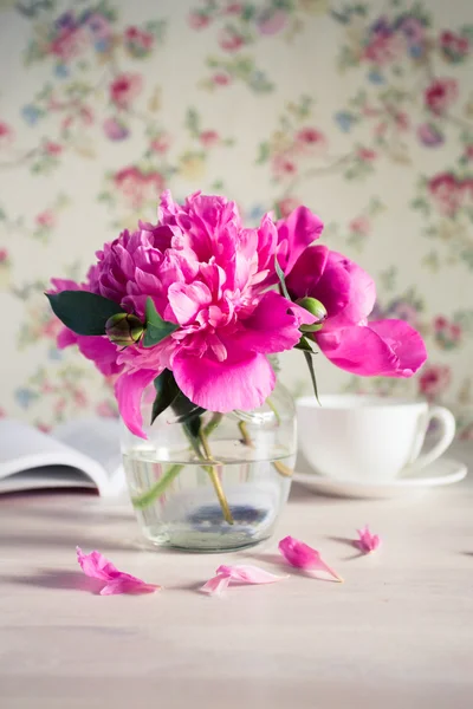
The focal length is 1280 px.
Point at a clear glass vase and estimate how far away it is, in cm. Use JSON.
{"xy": [212, 475], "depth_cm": 81.1}
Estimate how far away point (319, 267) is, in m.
0.779
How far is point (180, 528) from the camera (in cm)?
82.9
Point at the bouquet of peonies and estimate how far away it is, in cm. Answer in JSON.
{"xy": [221, 309], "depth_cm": 73.7}
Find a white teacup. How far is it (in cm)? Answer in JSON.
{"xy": [369, 435], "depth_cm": 100.7}
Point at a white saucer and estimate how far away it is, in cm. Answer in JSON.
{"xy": [390, 486], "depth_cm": 98.9}
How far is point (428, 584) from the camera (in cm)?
76.9
